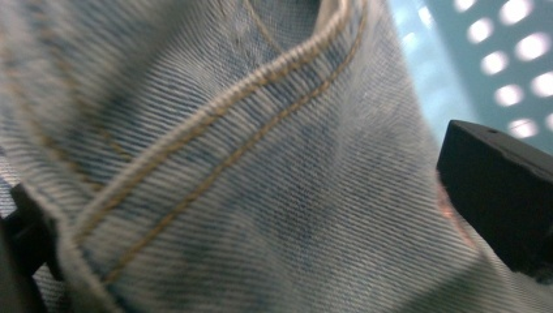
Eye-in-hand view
Q: I want to know how far point (491, 31) is from the camera. In centimetres, please. Round it. Return JSON.
A: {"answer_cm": 12}
Q: Let me know the depth of point (416, 17). In centimetres, please. Round it. Return JSON.
A: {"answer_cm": 14}
Q: What's the camera's distance to point (437, 93)? In centimetres, please. Round it. Return JSON.
A: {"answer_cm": 14}
Q: At what distance from the camera does point (427, 84) appear? In centimetres, please. Round it. Return JSON.
A: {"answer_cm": 14}
Q: How far does the camera sit from point (416, 13)? In centimetres, please. Round it. Return JSON.
A: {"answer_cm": 14}
Q: Say how far point (517, 43) is from point (416, 13). In centimetres, please. Round it. Return JSON.
A: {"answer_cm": 5}
